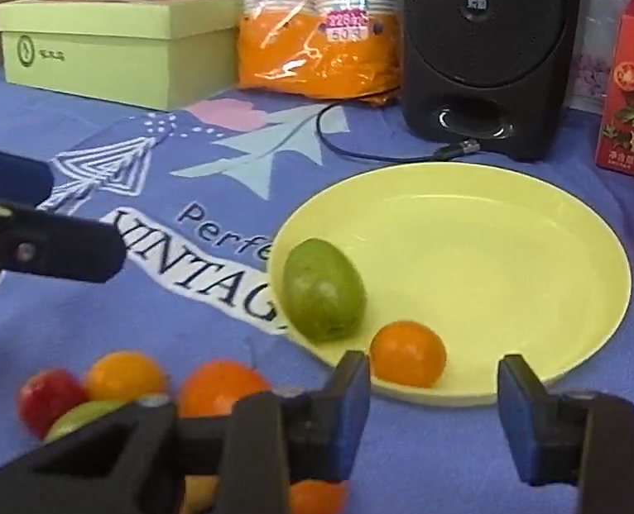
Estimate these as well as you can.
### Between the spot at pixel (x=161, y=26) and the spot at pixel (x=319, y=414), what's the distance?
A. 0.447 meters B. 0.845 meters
A

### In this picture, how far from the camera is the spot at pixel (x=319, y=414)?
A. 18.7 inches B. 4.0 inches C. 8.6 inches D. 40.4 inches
B

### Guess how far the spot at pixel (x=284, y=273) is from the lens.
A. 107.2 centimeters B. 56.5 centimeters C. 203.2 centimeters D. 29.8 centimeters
D

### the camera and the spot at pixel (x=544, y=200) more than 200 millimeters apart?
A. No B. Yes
B

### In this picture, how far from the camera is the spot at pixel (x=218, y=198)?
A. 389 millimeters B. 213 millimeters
A

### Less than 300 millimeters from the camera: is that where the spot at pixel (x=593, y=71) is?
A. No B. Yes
A

